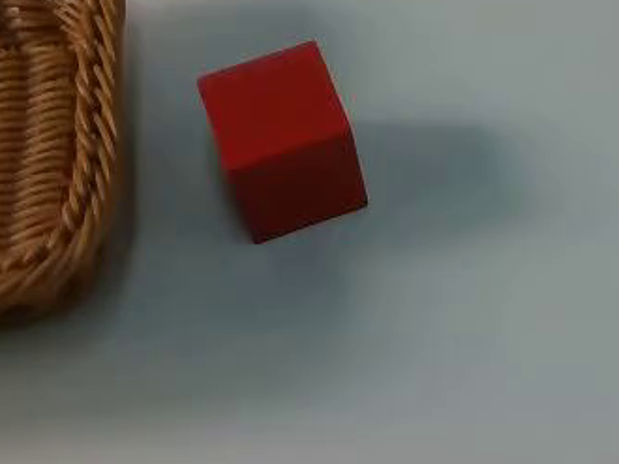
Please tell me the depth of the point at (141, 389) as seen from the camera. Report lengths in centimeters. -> Approx. 43.0 centimeters
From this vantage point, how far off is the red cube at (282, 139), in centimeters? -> Approx. 42.2 centimeters
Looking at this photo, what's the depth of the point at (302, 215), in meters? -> Approx. 0.450 meters
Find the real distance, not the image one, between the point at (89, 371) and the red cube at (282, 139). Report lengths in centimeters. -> Approx. 11.4 centimeters
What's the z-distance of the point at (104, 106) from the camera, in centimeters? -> Approx. 45.8 centimeters
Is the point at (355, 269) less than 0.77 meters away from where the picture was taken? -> Yes
